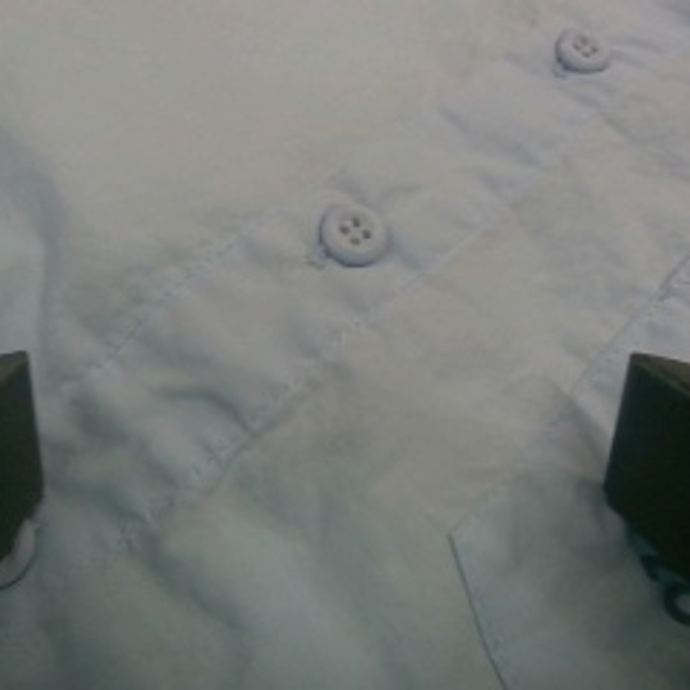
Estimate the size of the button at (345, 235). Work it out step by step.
Actual size ≈ 1.5 cm
Endpoints: (320, 235), (386, 235)
Size in pixels = 386 - 320 = 66 px
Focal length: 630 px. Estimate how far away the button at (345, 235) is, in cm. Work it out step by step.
Depth = focal length * actual size / size in pixels = 630 * 1.5 / 66 = 14.3 cm
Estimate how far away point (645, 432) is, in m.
0.087
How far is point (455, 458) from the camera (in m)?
0.103
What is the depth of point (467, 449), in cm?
10.4
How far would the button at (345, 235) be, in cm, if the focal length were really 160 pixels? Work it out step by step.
Depth = focal length * actual size / size in pixels = 160 * 1.5 / 66 = 3.6 cm
